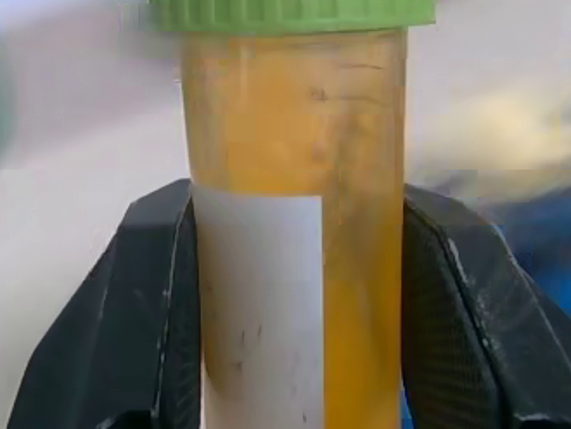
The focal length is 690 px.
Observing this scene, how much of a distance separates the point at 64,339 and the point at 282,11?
1.51 inches

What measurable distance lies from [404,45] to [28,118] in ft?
1.33

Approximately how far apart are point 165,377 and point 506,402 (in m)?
0.03

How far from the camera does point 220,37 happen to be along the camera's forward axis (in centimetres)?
7.1

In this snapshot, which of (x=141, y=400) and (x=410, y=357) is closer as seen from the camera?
(x=141, y=400)

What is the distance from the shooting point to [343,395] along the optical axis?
83 millimetres

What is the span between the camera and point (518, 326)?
0.07 metres

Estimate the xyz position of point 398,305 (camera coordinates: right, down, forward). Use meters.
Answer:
(0.014, 0.011, 0.087)

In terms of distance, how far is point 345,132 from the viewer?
7.4 centimetres

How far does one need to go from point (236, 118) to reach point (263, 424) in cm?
3.7

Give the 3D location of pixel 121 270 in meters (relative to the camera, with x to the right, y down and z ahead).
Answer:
(-0.017, 0.006, 0.072)

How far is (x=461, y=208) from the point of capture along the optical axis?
0.08 m

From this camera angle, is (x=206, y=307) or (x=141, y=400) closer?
(x=141, y=400)

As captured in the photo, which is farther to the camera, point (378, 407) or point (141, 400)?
point (378, 407)

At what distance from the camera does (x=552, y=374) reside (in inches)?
2.52

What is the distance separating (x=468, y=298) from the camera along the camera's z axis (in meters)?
0.07

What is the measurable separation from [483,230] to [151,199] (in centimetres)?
4.0

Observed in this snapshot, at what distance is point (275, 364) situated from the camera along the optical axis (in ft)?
0.27

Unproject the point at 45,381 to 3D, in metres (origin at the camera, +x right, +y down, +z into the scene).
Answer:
(-0.022, 0.015, 0.062)

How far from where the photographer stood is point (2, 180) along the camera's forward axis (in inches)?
15.36
